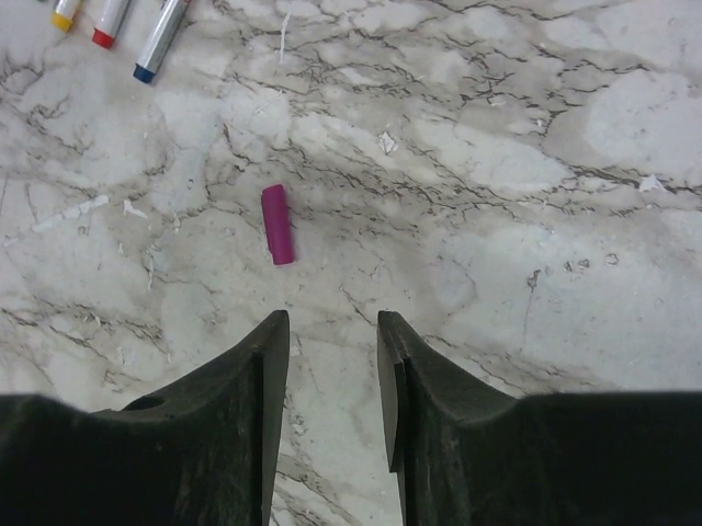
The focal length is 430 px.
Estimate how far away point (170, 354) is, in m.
0.262
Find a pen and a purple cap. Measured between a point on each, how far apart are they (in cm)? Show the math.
Pen: pixel (161, 38), depth: about 23.5 cm
Purple cap: pixel (274, 205), depth: about 22.7 cm
Gap across the image: about 11.3 cm
Depth gap = 23.5 - 22.7 = 0.8 cm
Straight-line distance = sqrt(gap across the image^2 + depth gap^2) = sqrt(11.3^2 + 0.8^2) = 11.3 cm
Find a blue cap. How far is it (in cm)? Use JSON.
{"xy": [145, 76], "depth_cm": 23.9}
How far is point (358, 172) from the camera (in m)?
0.224
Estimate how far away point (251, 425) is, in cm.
8.8
